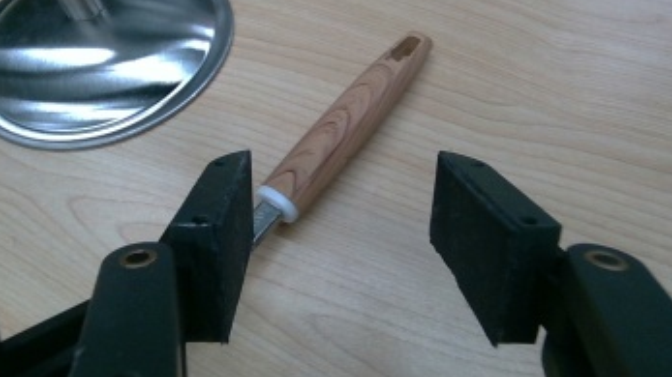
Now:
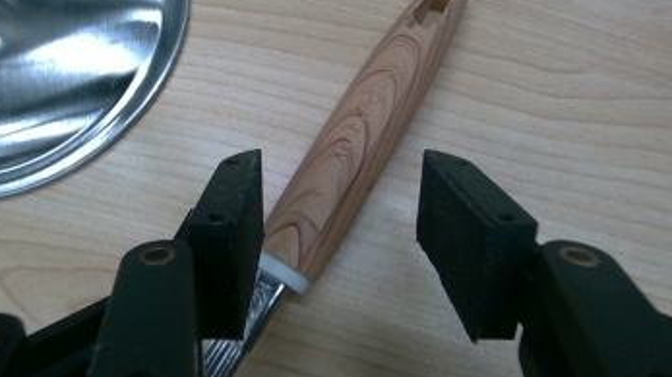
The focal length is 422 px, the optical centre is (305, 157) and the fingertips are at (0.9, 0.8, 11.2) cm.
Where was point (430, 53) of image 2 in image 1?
[399, 78]
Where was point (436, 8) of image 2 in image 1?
[407, 54]
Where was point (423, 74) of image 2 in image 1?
[392, 91]
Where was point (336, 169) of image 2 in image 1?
[325, 140]
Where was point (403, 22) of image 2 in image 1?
[383, 57]
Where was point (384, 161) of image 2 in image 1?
[359, 143]
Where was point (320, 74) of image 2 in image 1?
[320, 89]
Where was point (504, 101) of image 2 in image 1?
[451, 119]
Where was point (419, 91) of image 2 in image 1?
[388, 103]
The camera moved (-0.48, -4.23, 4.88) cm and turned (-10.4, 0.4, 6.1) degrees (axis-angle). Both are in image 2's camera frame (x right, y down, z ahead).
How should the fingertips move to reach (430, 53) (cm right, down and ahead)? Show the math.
Same point in image 1: (399, 78)
Lens distortion: small
With the camera's turn undone = (399, 78) rotated by (10.4, -0.4, -6.1) degrees = (387, -15)
Disparity in y = -15 - 53 = -68 px
Pixels from centre = -15 - 157 = -172 px
Depth = (focal length * move down - pixels from centre * move ahead) / disparity = (422 * (-4.23) - (-172) * 4.88) / (-68) = (-1785.06 - (-839.36)) / (-68) = -945.7 / (-68) = 13.9 cm
Right of the camera = (x - centre x) * depth / focal length = (430 - 305) * 13.9 / 422 = 4.1 cm
Down from the camera = (y - centre y) * depth / focal length = (53 - 157) * 13.9 / 422 = -3.4 cm
Offset = (right, down, depth) - fingertips = (4.1, -3.4, 13.9) - (0.9, 0.8, 11.2) = (3.2, -4.2, 2.7) cm
If I closed now, would that point be between the fingertips? no
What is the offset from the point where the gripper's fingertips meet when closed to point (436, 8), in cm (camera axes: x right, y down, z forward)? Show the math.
Same point in image 1: (407, 54)
Lens distortion: small
With the camera's turn undone = (407, 54) rotated by (10.4, -0.4, -6.1) degrees = (394, -43)
Disparity in y = -43 - 8 = -51 px
Pixels from centre = -43 - 157 = -200 px
Depth = (focal length * move down - pixels from centre * move ahead) / disparity = (422 * (-4.23) - (-200) * 4.88) / (-51) = (-1785.06 - (-976)) / (-51) = -809.06 / (-51) = 15.9 cm
Right of the camera = (x - centre x) * depth / focal length = (436 - 305) * 15.9 / 422 = 4.9 cm
Down from the camera = (y - centre y) * depth / focal length = (8 - 157) * 15.9 / 422 = -5.6 cm
Offset = (right, down, depth) - fingertips = (4.9, -5.6, 15.9) - (0.9, 0.8, 11.2) = (4.0, -6.4, 4.7) cm
If I closed now, would that point be between the fingertips? no
